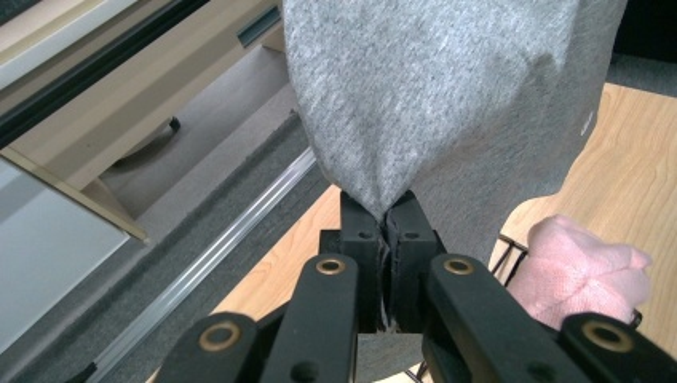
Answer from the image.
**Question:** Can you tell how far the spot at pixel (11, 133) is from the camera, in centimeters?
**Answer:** 69.0 cm.

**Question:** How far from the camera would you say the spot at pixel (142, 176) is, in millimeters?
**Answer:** 1594 mm.

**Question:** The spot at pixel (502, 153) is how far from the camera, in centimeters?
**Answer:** 15.9 cm.

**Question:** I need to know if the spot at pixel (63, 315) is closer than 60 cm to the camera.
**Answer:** Nope.

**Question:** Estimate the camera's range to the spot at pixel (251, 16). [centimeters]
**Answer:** 130.8 cm.

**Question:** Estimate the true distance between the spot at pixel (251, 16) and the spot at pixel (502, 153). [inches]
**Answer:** 54.3 in.

